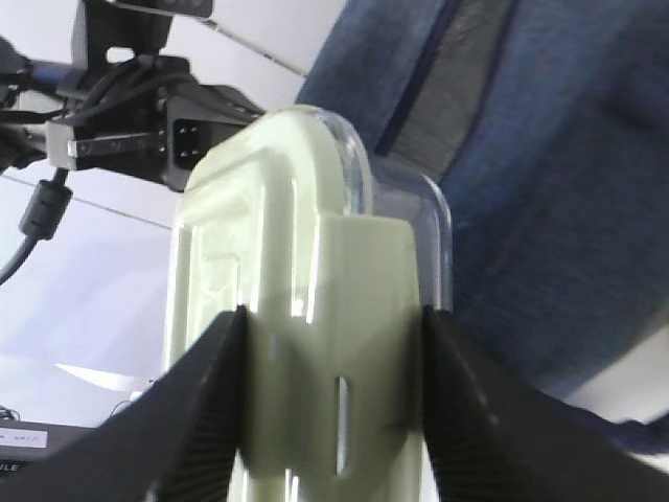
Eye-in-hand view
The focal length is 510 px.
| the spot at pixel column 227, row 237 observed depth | 13.6 cm |
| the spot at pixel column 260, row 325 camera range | 11.0 cm |
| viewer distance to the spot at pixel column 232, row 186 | 13.1 cm |
